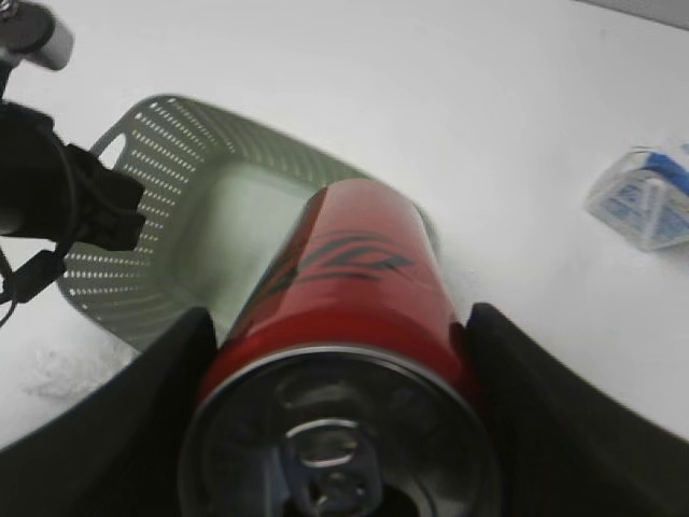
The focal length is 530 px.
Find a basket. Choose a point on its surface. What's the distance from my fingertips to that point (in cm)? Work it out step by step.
Where the fingertips would meet: pixel (341, 349), depth ≈ 12.1 cm
Basket: pixel (228, 182), depth ≈ 44.9 cm
Ahead = object depth - fingertip depth = 44.9 - 12.1 = 32.8 cm
Right of the fingertips ≈ -9.9 cm
Down from the fingertips ≈ -7.3 cm
Distance = sqrt(ahead^2 + right^2 + down^2) = sqrt(32.8^2 + (-9.9)^2 + (-7.3)^2) = 35.0 cm
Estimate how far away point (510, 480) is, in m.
0.10
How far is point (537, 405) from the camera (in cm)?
8.5
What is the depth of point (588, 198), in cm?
42.1
